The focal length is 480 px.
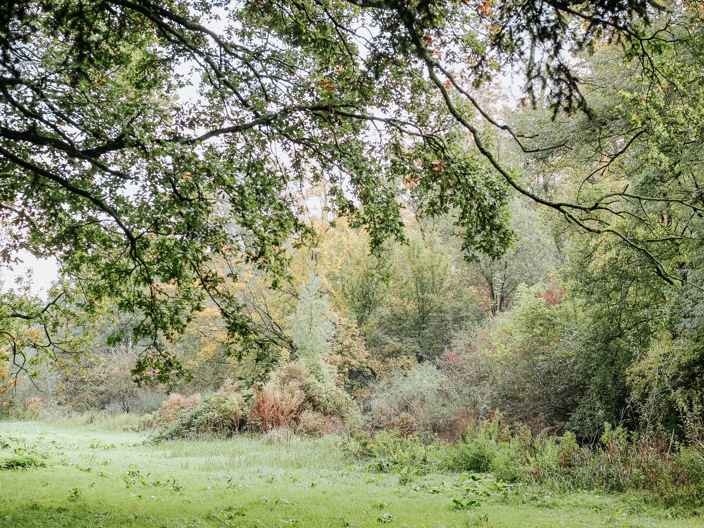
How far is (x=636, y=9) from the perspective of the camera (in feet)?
8.76

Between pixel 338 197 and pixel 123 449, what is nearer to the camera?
pixel 338 197

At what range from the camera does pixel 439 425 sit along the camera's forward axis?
13585mm

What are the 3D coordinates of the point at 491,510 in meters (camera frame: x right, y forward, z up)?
(1.94, 6.61, -3.43)

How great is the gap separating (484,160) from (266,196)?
2.80 metres

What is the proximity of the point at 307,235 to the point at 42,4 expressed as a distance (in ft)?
13.0

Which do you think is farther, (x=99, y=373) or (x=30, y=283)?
(x=99, y=373)

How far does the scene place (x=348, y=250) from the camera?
79.0 feet

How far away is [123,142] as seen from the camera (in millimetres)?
4783

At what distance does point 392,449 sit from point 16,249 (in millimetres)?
8568

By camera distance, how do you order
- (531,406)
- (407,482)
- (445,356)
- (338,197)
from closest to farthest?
1. (338,197)
2. (407,482)
3. (531,406)
4. (445,356)

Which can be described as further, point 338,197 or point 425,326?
point 425,326

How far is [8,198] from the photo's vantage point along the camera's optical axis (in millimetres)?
6464

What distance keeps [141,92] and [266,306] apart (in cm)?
375

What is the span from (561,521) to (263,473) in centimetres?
552

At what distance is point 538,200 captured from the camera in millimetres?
4391

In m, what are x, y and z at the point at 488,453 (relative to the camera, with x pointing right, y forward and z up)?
(2.84, 9.85, -3.93)

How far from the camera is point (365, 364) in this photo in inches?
906

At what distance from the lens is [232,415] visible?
622 inches

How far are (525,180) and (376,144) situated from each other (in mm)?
6571

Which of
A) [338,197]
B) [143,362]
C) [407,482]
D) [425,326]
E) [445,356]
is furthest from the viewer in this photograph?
[425,326]

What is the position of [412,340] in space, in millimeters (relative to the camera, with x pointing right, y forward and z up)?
(3091, 24314, -3882)

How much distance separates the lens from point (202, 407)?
15.8 meters
